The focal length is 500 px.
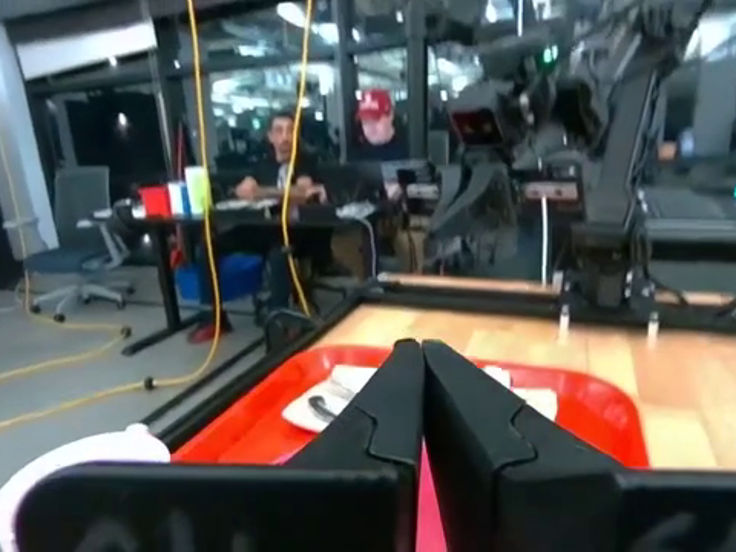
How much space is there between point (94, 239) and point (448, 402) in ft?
12.67

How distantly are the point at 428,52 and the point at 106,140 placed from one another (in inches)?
157.44

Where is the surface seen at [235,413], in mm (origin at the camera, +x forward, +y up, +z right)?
(461, -129, -124)

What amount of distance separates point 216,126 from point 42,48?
1800 mm

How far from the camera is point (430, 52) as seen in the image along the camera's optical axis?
111.1 cm

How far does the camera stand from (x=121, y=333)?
296.9 cm

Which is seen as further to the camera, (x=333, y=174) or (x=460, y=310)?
(x=333, y=174)

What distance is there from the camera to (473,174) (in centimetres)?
44.4

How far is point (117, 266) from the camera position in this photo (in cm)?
343.3

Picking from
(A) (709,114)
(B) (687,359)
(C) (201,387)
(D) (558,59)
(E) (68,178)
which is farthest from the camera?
(E) (68,178)

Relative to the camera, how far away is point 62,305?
3337 mm

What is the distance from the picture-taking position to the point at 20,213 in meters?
3.98

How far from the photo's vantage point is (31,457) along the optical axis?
1.79m

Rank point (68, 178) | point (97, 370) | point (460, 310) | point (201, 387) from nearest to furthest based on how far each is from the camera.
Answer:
point (460, 310) < point (201, 387) < point (97, 370) < point (68, 178)

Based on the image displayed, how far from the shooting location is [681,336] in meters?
0.63

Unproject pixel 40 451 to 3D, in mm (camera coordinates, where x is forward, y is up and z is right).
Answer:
(1827, -663, -1235)

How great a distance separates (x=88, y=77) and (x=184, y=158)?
1.31 metres

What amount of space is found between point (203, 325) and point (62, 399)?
87.6cm

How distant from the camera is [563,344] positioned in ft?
2.05

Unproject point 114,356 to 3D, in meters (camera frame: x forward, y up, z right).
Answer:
(2.651, -0.437, -1.376)

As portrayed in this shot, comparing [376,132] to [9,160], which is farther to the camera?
[9,160]

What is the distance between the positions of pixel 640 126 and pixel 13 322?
3802mm

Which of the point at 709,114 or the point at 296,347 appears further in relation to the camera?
the point at 709,114
